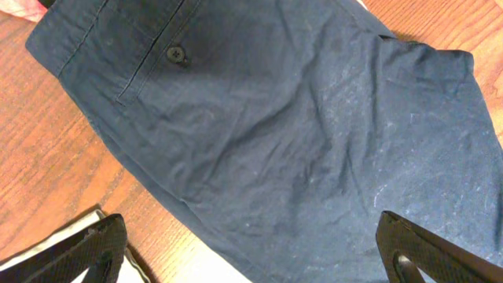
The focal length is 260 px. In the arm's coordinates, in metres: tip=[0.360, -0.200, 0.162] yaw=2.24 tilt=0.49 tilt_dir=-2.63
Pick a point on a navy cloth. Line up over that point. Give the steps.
Navy cloth: pixel (292, 123)
Going straight down, the gripper lands at: (236, 185)
Gap right in the picture ≈ 0.053 m
Gap up in the picture ≈ 0.061 m
Picture right, in the arm's axes = (cos(yaw), sin(yaw)) = (cos(2.24), sin(2.24)) = (-0.620, 0.784)
Picture up, in the arm's axes = (-sin(yaw), cos(yaw)) = (-0.784, -0.620)
Move = gap right × picture right + gap up × picture up = 0.053 × (-0.620, 0.784) + 0.061 × (-0.784, -0.620) = (-0.081, 0.004) m
Target = tip + move = (0.360, -0.200) + (-0.081, 0.004) = (0.279, -0.196) m
Distance to move = √((-0.081)² + 0.004²) = 0.081 m
Already lined up (within 0.02 m)? 0.081 ≥ 0.02, so no
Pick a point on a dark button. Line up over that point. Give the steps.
Dark button: pixel (175, 51)
Going straight down, the gripper lands at: (236, 185)
Gap right in the picture ≈ -0.059 m
Gap up in the picture ≈ 0.126 m
Picture right, in the arm's axes = (cos(yaw), sin(yaw)) = (cos(2.24), sin(2.24)) = (-0.620, 0.784)
Picture up, in the arm's axes = (-sin(yaw), cos(yaw)) = (-0.784, -0.620)
Move = gap right × picture right + gap up × picture up = -0.059 × (-0.620, 0.784) + 0.126 × (-0.784, -0.620) = (-0.062, -0.124) m
Target = tip + move = (0.360, -0.200) + (-0.062, -0.124) = (0.298, -0.324) m
Distance to move = √((-0.062)² + (-0.124)²) = 0.139 m
Already lined up (within 0.02 m)? 0.139 ≥ 0.02, so no
